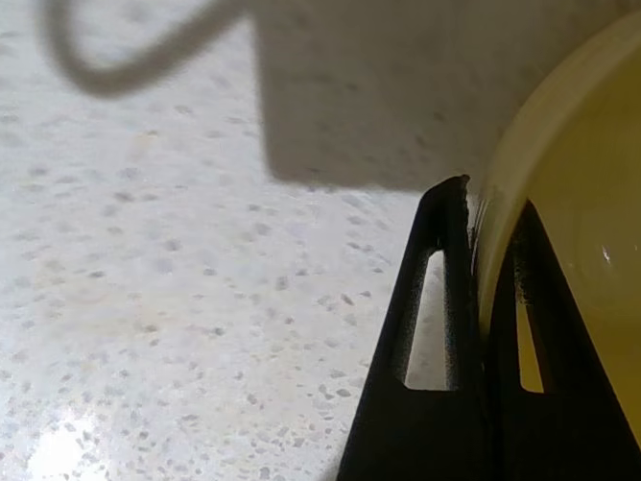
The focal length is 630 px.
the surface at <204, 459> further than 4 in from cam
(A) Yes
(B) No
(A)
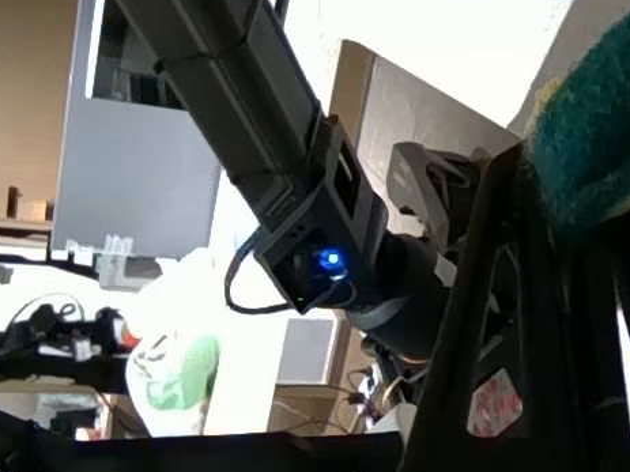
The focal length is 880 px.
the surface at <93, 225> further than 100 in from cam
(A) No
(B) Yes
(A)
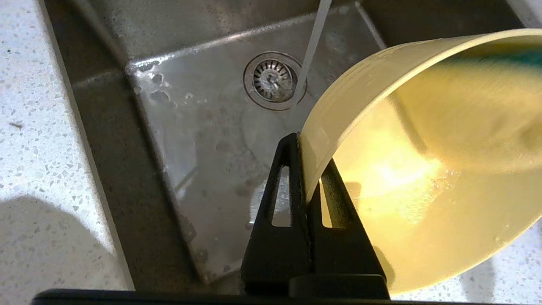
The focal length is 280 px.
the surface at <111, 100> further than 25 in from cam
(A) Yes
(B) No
(B)
